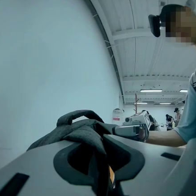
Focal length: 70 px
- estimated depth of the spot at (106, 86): 1.3 m.
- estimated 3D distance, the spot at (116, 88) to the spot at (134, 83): 1.4 m.
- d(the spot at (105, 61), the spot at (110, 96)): 0.8 m.
